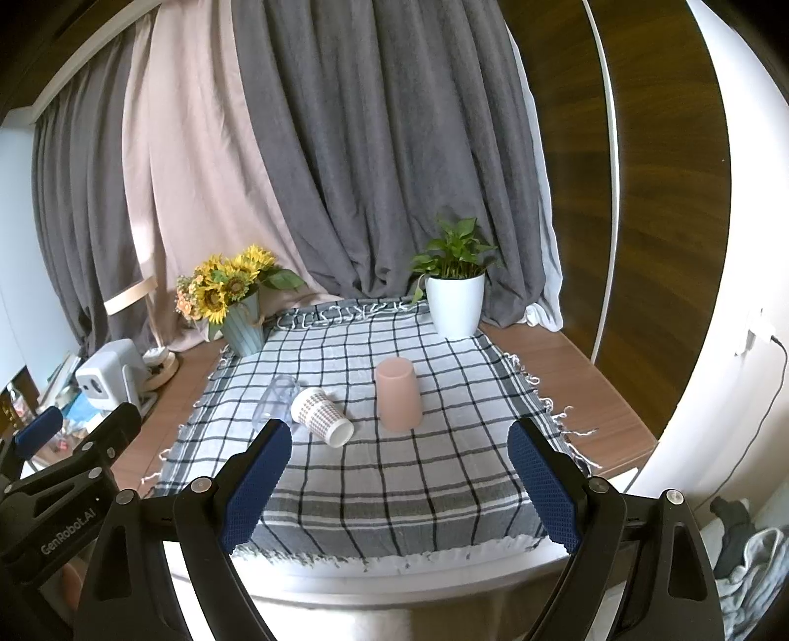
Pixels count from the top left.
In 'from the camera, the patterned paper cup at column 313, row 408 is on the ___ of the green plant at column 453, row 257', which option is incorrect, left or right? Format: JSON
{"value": "right"}

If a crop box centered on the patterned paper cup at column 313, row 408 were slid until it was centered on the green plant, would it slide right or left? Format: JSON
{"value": "right"}

